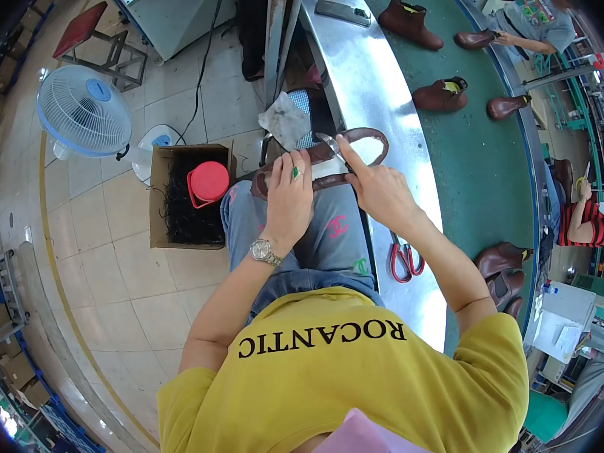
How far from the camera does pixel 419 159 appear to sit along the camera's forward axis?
537mm

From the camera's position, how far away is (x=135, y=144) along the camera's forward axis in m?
1.03

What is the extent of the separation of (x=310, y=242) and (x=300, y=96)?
54.7 centimetres

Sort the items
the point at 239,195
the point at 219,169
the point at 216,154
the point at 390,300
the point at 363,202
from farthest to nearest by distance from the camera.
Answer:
1. the point at 216,154
2. the point at 219,169
3. the point at 390,300
4. the point at 239,195
5. the point at 363,202

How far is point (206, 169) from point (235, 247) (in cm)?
37.9

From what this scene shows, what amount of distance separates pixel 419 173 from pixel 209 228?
889 mm

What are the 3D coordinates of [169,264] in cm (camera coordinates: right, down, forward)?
(-77.2, 22.2, 118.2)

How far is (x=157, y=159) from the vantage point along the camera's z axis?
2.711ft

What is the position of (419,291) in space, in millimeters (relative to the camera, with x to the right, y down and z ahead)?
(320, 176, 553)

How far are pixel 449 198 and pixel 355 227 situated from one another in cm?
34.6

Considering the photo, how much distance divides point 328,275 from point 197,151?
783 millimetres

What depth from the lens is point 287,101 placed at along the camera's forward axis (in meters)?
0.74

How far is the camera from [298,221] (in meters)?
0.34

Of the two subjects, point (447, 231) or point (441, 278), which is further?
point (447, 231)

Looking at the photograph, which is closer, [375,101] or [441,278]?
[441,278]

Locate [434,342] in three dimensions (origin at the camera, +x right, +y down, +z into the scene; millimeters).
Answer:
(432, 377, 595)

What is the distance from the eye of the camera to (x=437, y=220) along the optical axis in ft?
1.82

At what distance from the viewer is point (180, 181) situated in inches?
36.72

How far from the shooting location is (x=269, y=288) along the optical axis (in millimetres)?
481

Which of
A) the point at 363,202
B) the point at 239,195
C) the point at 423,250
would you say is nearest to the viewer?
the point at 423,250

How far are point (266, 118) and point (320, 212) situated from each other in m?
0.45

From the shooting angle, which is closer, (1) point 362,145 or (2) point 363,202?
(2) point 363,202

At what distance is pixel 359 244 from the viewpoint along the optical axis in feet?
1.72
